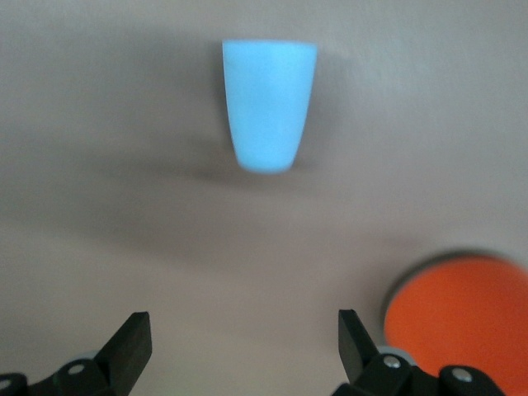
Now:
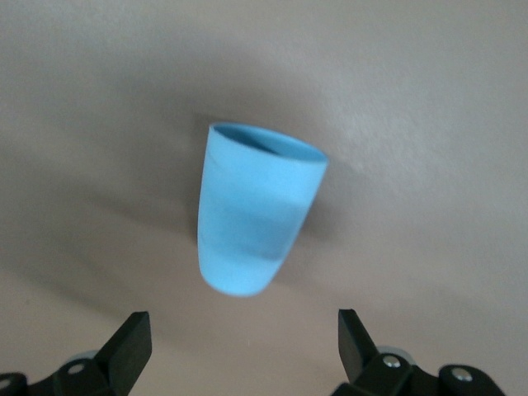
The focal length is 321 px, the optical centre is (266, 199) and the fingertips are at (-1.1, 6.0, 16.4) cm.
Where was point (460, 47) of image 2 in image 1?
out of view
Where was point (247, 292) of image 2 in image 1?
[277, 167]
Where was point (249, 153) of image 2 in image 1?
[253, 45]
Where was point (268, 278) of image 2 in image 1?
[292, 153]
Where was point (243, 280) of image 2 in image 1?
[274, 154]
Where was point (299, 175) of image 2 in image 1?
[296, 57]
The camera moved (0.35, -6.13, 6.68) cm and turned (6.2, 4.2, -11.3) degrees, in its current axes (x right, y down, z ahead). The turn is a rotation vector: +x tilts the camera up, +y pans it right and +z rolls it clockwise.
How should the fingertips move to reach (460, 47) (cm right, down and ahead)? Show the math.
In image 1: out of view, so can't triangulate
Depth by eye ~ 21.1 cm
Right of the camera ~ 13.0 cm
Down from the camera ~ -10.1 cm
From the fingertips = (right, down, depth) - fingertips = (13.0, -10.1, 21.1) - (-1.1, 6.0, 16.4) = (14.1, -16.1, 4.7) cm
Between the fingers? no
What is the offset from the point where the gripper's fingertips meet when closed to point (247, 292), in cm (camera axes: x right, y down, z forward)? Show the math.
In image 1: (277, 167)
Lens distortion: small
With the camera's turn undone = (277, 167) rotated by (-6.2, -4.2, 11.3) degrees = (256, 202)
Disparity in y = 202 - 292 = -90 px
Pixels from centre = 202 - 199 = 3 px
Depth = (focal length * move down - pixels from centre * move ahead) / disparity = (321 * (-6.13) - 3 * 6.68) / (-90) = (-1967.73 - 20.04) / (-90) = -1987.77 / (-90) = 22.1 cm
Right of the camera = (x - centre x) * depth / focal length = (247 - 266) * 22.1 / 321 = -1.3 cm
Down from the camera = (y - centre y) * depth / focal length = (292 - 199) * 22.1 / 321 = 6.4 cm
From the fingertips = (right, down, depth) - fingertips = (-1.3, 6.4, 22.1) - (-1.1, 6.0, 16.4) = (-0.2, 0.4, 5.7) cm
Between the fingers? no
